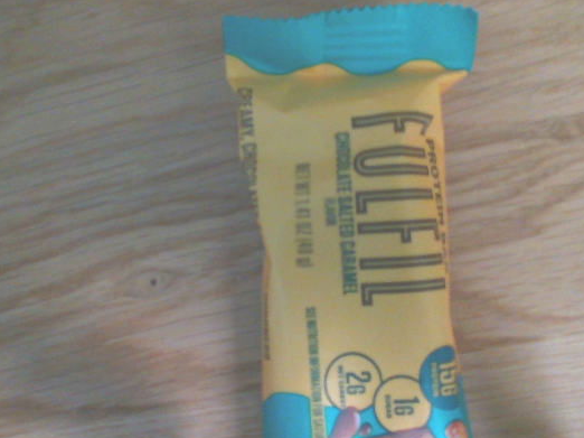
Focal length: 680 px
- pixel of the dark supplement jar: not in view
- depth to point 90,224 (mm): 169
